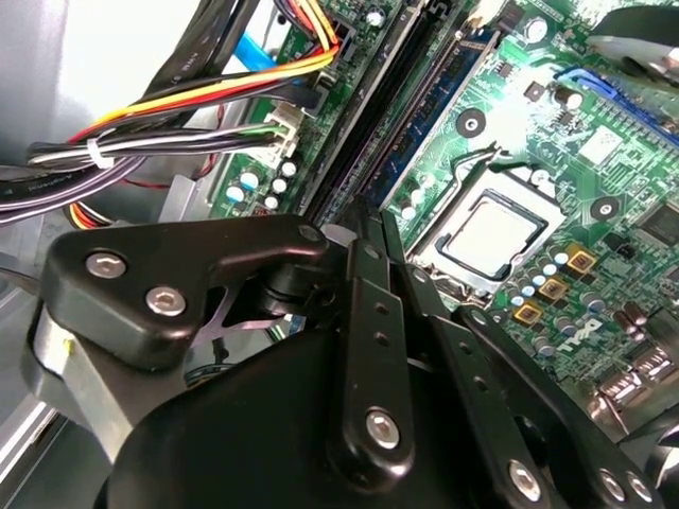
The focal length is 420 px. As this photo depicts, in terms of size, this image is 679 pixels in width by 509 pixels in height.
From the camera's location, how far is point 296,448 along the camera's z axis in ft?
0.21

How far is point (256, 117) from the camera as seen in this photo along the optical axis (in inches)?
6.77

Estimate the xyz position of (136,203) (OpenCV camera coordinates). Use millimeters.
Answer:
(-103, -24, 213)

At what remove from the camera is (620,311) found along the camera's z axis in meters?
0.21

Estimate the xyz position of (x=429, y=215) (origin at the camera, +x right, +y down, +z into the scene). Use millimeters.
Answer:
(41, -16, 192)

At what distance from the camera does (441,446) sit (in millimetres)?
75

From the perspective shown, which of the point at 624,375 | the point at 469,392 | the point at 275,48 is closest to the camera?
the point at 469,392

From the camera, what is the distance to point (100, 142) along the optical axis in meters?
0.12

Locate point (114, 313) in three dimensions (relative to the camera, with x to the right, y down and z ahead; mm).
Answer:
(-36, 10, 68)

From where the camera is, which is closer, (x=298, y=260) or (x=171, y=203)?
(x=298, y=260)

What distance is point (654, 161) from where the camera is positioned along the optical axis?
17.4cm

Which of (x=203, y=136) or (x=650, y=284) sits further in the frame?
(x=650, y=284)

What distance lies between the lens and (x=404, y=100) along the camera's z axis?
16.4 cm

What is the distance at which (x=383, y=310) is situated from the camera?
0.10 m

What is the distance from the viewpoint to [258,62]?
0.418ft

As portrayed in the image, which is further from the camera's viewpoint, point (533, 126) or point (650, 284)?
point (650, 284)

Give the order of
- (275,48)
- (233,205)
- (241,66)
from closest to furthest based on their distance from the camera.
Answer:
1. (241,66)
2. (275,48)
3. (233,205)

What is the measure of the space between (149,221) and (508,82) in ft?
0.59

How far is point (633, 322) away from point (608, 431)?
61 mm

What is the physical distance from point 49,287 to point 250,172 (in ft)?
0.38

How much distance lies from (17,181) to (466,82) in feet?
0.51

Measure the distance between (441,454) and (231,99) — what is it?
10.8cm

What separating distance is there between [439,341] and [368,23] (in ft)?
0.38
